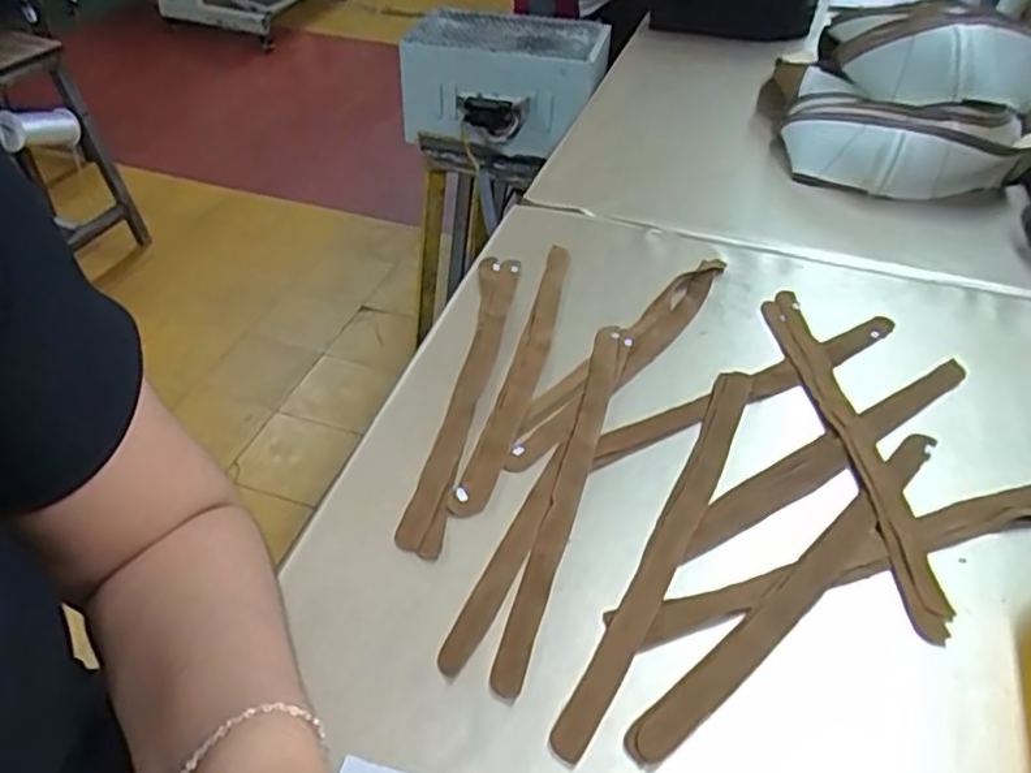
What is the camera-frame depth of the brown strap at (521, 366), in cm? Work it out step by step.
Opposite edges: (569, 256), (462, 518)
True size across the line of sight ≈ 21.7 cm
Apparent size = √((569 - 462)² + (518 - 256)²) = 283 px
Focal length ≈ 760 px
Distance = focal length × true size / apparent size = 760 × 21.7 / 283 = 58.3 cm
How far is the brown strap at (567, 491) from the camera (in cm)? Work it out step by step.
Opposite edges: (617, 329), (501, 698)
True size across the line of sight ≈ 25.3 cm
Apparent size = √((617 - 501)² + (698 - 329)²) = 387 px
Distance = focal length × true size / apparent size = 760 × 25.3 / 387 = 49.7 cm
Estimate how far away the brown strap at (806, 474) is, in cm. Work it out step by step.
Opposite edges: (692, 538), (964, 377)
True size across the line of sight ≈ 22.1 cm
Apparent size = √((964 - 692)² + (538 - 377)²) = 316 px
Distance = focal length × true size / apparent size = 760 × 22.1 / 316 = 53.2 cm
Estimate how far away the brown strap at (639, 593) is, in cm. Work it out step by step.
Opposite edges: (745, 373), (562, 761)
True size across the line of sight ≈ 26.5 cm
Apparent size = √((745 - 562)² + (761 - 373)²) = 429 px
Distance = focal length × true size / apparent size = 760 × 26.5 / 429 = 46.9 cm
